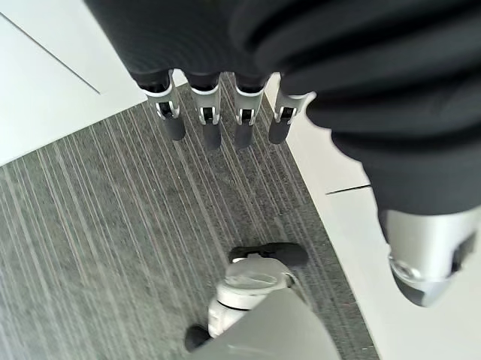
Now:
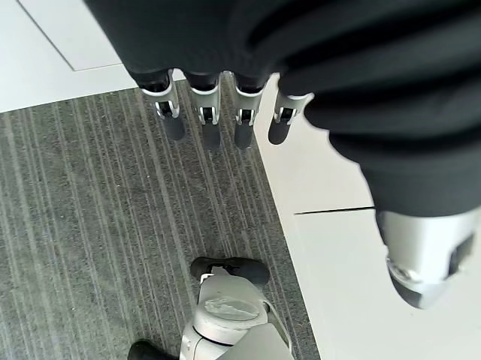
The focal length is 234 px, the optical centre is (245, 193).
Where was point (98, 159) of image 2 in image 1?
[134, 169]
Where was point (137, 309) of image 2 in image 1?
[186, 298]
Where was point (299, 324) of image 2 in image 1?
[346, 304]
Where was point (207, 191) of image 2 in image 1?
[235, 183]
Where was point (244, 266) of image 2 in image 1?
[280, 250]
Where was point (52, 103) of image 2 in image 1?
[88, 126]
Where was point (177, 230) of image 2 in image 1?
[212, 224]
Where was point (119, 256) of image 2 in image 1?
[165, 253]
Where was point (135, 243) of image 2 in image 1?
[177, 239]
